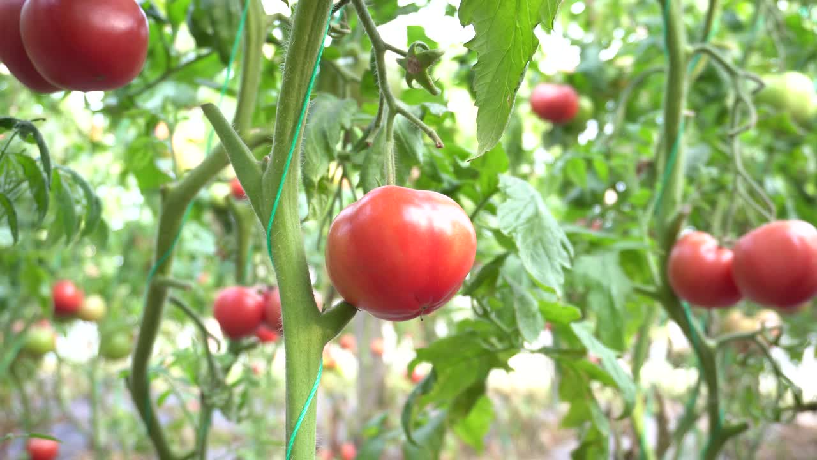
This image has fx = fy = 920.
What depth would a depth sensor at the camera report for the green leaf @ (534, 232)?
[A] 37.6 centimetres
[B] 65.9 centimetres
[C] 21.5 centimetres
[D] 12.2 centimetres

[B] 65.9 centimetres

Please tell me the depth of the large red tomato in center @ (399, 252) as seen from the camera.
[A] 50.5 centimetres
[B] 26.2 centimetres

[A] 50.5 centimetres

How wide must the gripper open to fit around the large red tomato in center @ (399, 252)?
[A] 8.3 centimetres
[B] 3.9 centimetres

[A] 8.3 centimetres

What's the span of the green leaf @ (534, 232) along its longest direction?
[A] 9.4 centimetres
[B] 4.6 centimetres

[A] 9.4 centimetres

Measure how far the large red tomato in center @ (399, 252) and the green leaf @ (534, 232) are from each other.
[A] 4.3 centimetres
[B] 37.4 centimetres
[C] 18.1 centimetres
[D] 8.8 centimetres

[C] 18.1 centimetres

